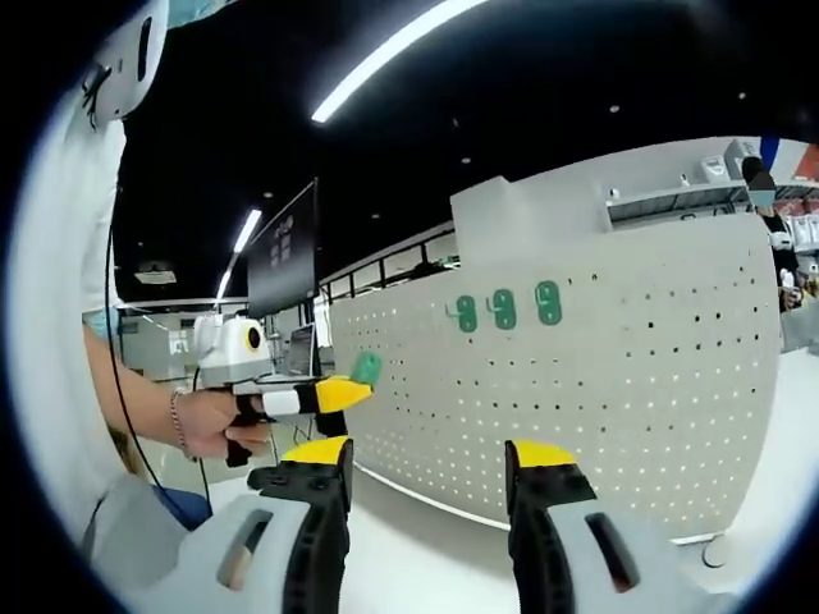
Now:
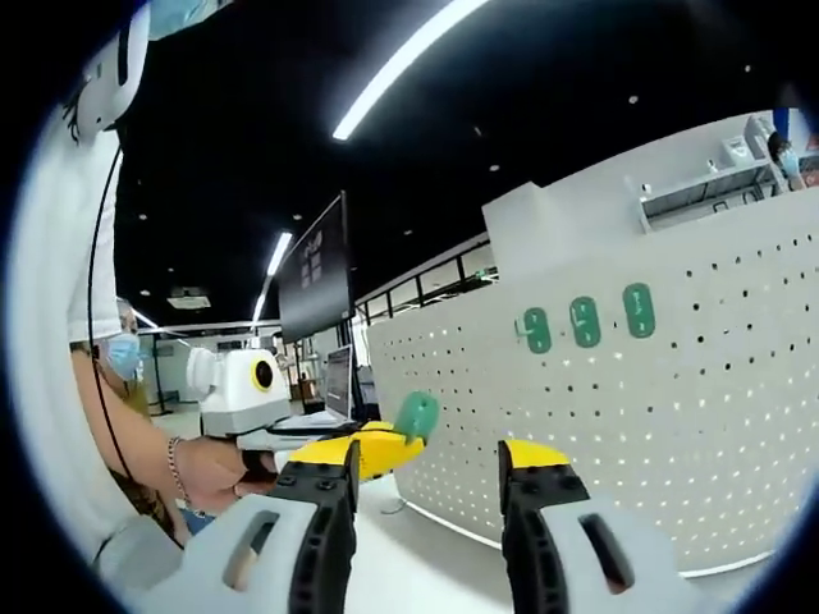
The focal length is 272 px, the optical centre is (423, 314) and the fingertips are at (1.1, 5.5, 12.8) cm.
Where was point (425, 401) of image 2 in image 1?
[373, 357]
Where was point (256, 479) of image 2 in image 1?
[245, 423]
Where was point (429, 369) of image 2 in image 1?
[389, 343]
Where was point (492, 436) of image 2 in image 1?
[445, 405]
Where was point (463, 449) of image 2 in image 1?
[419, 416]
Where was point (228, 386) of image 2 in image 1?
[228, 345]
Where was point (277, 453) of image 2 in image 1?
[265, 394]
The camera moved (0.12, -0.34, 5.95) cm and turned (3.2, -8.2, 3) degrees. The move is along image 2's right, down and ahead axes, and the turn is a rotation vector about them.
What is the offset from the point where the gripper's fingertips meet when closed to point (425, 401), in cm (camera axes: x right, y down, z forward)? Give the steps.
Match in image 1: (373, 357)
Lens distortion: too large to triangulate
Estimated depth ≈ 17.1 cm
Right of the camera ≈ 0.1 cm
Down from the camera ≈ 5.7 cm
Offset = (right, down, depth) - fingertips = (0.1, 5.7, 17.1) - (1.1, 5.5, 12.8) = (-1.0, 0.2, 4.3) cm
Would closing now pinch that exact spot? no
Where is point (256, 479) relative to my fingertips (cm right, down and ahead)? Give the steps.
Match in image 1: (245, 423)
Lens distortion: too large to triangulate
Estimated depth ≈ 16.0 cm
Right of the camera ≈ -13.7 cm
Down from the camera ≈ 13.5 cm
Offset = (right, down, depth) - fingertips = (-13.7, 13.5, 16.0) - (1.1, 5.5, 12.8) = (-14.8, 8.0, 3.2) cm
Would closing now pinch that exact spot? no
